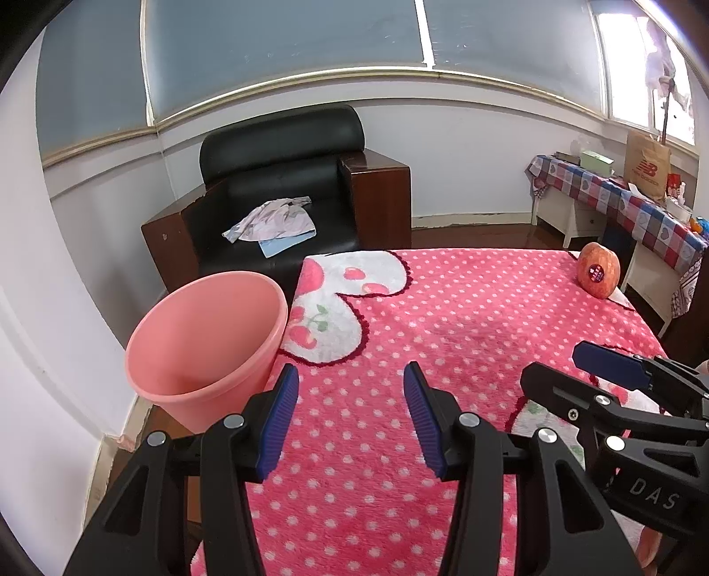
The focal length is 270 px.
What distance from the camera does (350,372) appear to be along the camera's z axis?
0.848ft

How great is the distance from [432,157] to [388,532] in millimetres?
1658

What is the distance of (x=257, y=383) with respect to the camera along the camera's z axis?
0.252m

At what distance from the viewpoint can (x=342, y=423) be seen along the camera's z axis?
0.703ft

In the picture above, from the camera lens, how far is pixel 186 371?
0.360 m

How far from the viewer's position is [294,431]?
20.7cm

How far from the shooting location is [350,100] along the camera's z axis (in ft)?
3.776

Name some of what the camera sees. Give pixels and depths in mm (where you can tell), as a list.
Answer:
- checked cover (621, 199)
- pink plastic bin (208, 341): 385 mm
- pink polka-dot tablecloth (443, 336): 281 mm
- black armchair (283, 195)
- brown paper bag (647, 163)
- dark sticker (597, 275)

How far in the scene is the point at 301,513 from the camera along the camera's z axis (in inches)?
5.90

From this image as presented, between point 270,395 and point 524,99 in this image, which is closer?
point 270,395

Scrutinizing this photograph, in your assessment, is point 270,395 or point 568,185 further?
point 568,185

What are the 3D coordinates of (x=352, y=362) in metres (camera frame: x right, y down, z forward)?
(0.000, 0.061, 0.268)

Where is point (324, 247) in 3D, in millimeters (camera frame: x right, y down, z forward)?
(-88, -164, 826)

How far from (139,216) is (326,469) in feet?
4.849

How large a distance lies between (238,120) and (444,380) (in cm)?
151.1

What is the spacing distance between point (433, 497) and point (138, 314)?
55.23 inches

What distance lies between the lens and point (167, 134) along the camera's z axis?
1066 mm

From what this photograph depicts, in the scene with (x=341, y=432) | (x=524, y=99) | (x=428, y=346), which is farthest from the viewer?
(x=524, y=99)
